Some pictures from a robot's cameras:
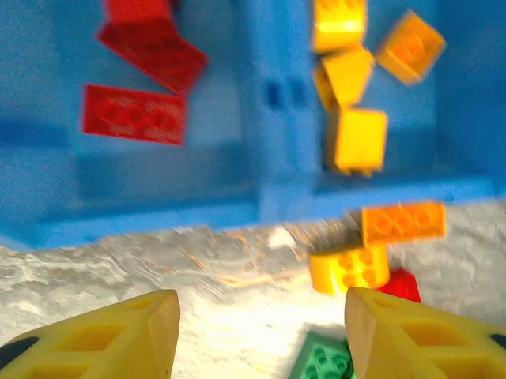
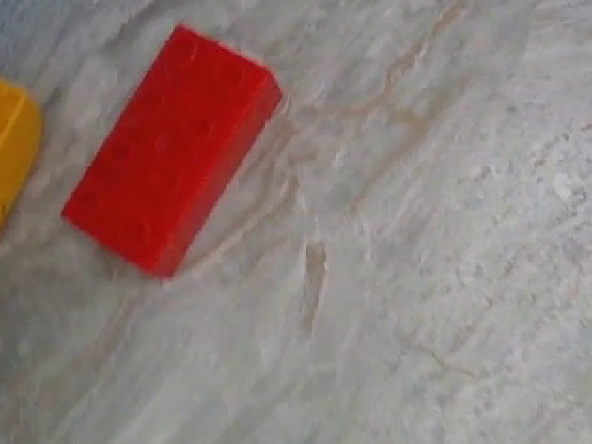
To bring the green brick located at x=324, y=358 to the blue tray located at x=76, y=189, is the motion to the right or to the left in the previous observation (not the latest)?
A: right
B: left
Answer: B
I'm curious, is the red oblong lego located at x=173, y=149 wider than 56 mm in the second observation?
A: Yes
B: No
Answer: B
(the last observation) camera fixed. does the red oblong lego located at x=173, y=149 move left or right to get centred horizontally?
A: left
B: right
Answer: B
